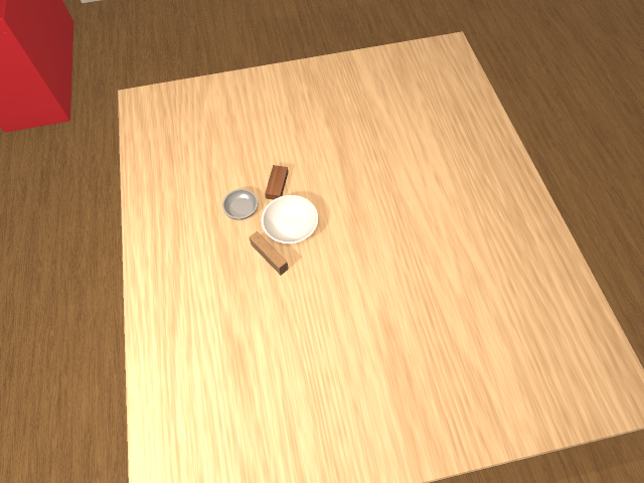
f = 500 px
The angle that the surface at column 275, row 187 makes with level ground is 1 deg.
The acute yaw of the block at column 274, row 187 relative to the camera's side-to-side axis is 80 deg.
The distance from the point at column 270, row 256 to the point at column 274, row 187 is 13.9 cm.
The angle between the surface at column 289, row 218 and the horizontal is 0 deg.
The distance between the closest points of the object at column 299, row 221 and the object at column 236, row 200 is 1.7 cm.
